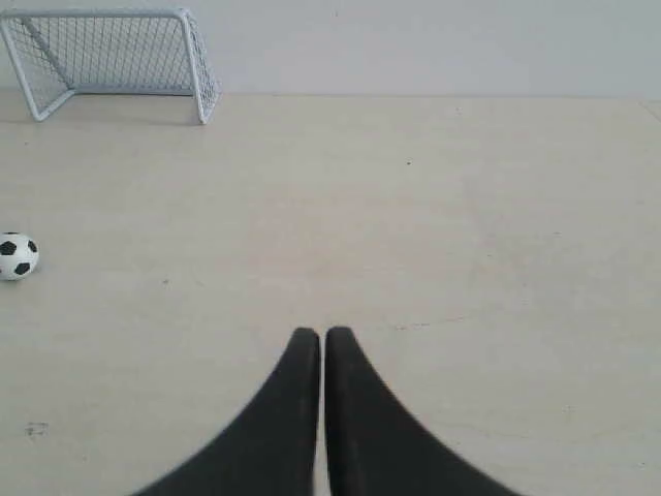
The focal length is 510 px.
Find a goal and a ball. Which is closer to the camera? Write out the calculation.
Goal: at (67, 52), depth ≈ 62.2 cm
Ball: at (19, 252), depth ≈ 37.5 cm
Comparison: 37.5 < 62.2
Closer to the camera: ball
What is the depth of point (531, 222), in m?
0.447
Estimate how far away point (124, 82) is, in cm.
65.9
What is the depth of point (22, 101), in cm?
65.3
